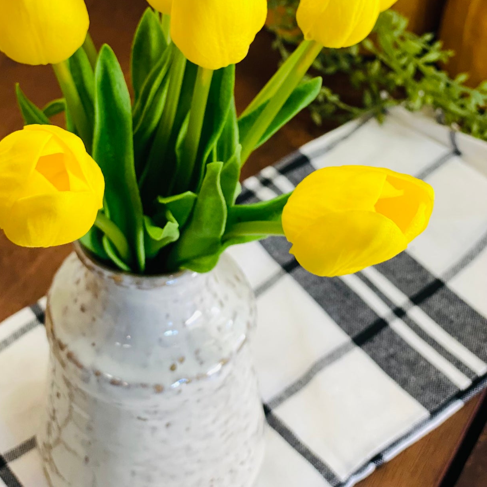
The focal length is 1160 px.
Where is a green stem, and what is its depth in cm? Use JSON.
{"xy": [165, 122], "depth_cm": 48.7}
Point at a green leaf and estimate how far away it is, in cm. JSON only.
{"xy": [117, 151], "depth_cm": 47.9}
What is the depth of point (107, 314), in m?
0.499
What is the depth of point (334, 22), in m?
0.439
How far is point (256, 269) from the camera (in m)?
0.707
